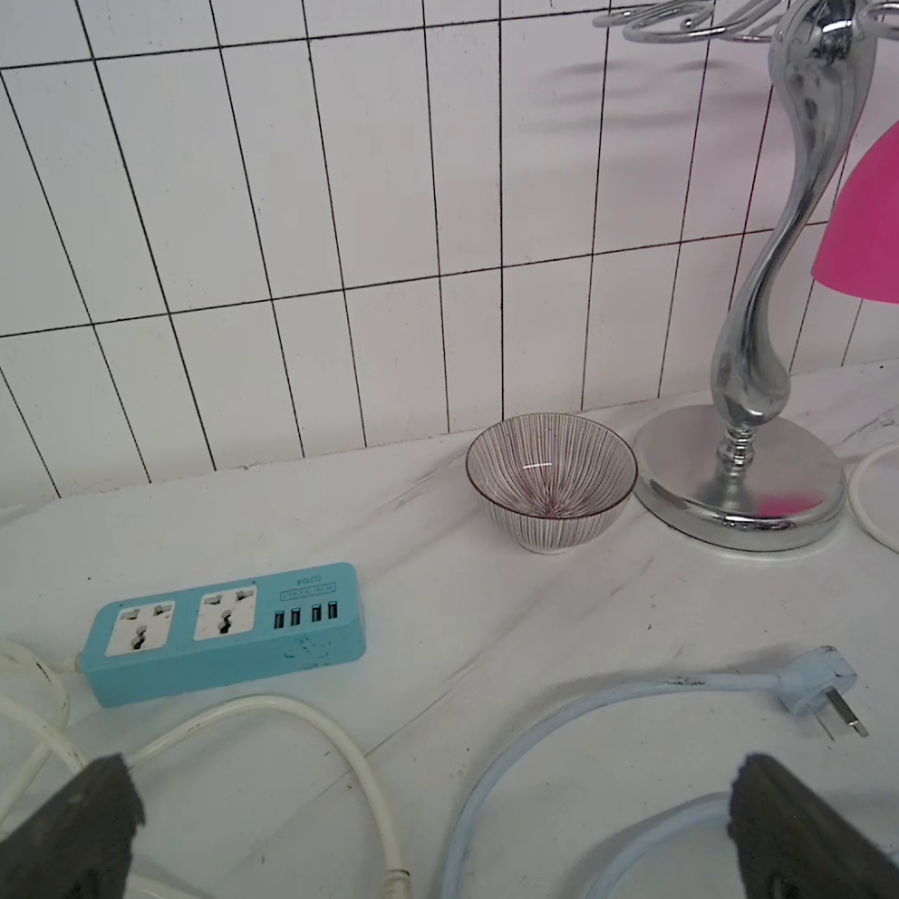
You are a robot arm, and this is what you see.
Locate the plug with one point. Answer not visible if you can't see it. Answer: (820, 678)
